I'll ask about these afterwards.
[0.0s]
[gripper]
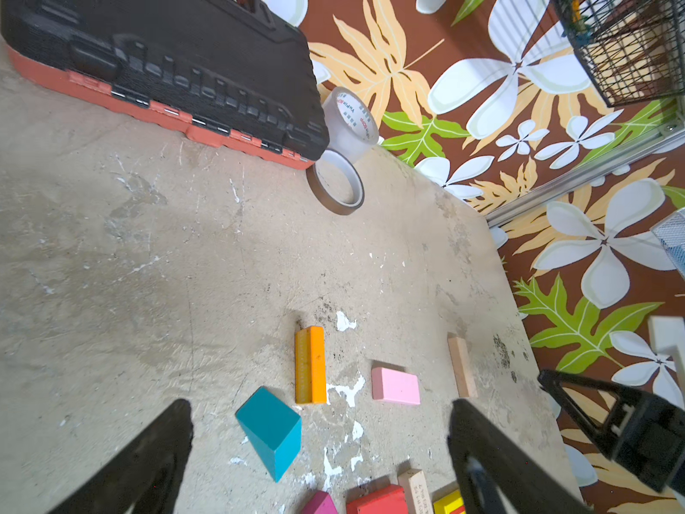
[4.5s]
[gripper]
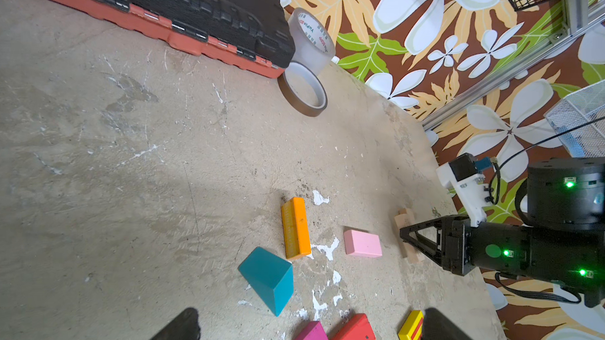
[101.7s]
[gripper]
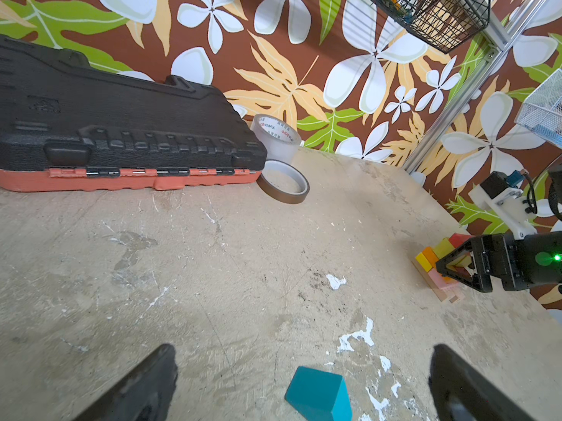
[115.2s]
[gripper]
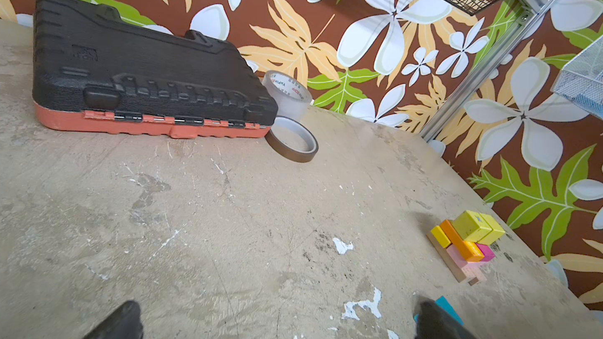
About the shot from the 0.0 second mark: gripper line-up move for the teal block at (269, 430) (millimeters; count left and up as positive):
35, -112
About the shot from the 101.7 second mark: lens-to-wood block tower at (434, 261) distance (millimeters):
411
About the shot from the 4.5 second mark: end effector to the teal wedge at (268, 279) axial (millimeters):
86
